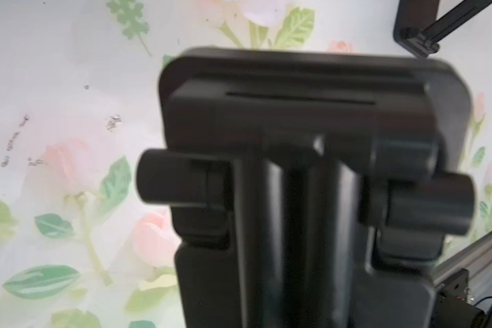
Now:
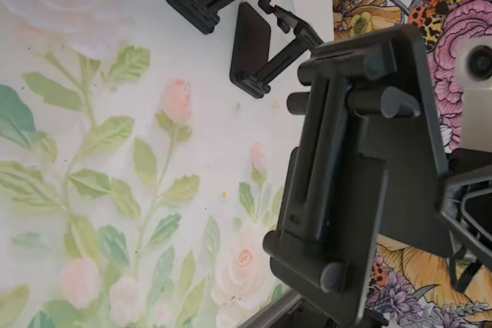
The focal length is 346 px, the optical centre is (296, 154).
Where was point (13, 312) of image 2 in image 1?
hidden
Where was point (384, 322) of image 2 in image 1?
out of view
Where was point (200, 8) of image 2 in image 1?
out of view
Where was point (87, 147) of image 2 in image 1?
hidden
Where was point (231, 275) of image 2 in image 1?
hidden
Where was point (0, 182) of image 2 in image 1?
hidden
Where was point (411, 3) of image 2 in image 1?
out of view
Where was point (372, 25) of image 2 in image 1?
out of view
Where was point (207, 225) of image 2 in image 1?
hidden
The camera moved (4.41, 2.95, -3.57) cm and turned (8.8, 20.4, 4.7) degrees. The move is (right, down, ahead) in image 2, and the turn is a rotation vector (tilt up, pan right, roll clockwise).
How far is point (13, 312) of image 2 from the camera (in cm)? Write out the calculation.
Match in image 1: hidden, so can't triangulate
Depth by eye ≈ 25.3 cm
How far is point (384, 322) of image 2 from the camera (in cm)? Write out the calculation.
Match in image 1: out of view, so can't triangulate
Depth by eye ≈ 50.8 cm
